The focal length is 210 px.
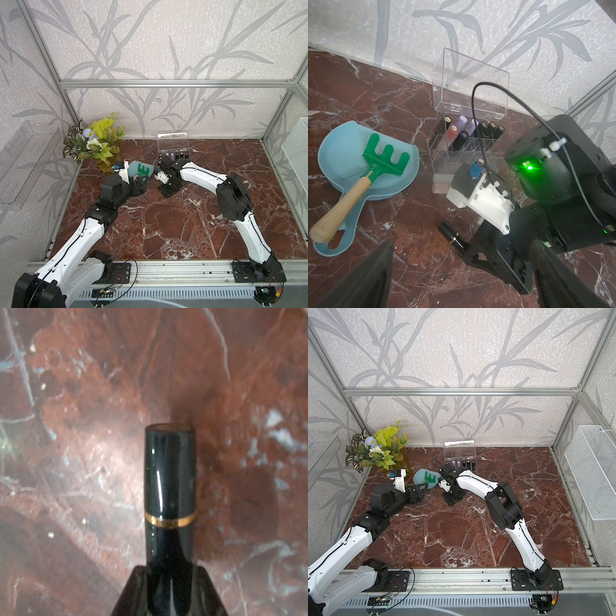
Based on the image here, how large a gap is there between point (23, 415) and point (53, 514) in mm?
51

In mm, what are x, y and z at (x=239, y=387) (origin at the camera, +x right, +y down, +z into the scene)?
(33, -27, 77)

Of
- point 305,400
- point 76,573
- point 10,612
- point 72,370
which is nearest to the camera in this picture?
point 305,400

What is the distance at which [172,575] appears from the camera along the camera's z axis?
3.22 inches

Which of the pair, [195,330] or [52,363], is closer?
[195,330]

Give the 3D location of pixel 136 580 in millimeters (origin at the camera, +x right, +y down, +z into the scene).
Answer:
(-7, 43, 84)

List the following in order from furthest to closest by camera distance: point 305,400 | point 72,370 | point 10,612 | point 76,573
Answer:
point 10,612 → point 76,573 → point 72,370 → point 305,400

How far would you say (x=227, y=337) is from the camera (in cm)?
7.4

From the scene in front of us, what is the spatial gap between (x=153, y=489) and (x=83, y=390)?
0.054 metres

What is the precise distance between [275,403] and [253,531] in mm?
52

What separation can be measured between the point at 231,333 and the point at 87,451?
7.8cm

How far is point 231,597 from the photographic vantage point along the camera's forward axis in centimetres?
10.6

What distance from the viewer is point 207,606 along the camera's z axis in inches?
2.74

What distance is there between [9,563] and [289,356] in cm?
18.6

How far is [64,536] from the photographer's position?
0.125 metres

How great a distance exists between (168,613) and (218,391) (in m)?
0.084

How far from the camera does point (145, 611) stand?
84mm

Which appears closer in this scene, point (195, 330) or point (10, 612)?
point (195, 330)

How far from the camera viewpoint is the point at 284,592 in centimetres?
9.7

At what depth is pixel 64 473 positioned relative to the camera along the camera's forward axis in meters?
0.112

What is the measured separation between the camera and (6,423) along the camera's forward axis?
113mm

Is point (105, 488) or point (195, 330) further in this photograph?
point (105, 488)

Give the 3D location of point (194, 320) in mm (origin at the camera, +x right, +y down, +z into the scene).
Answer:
(15, -49, 75)
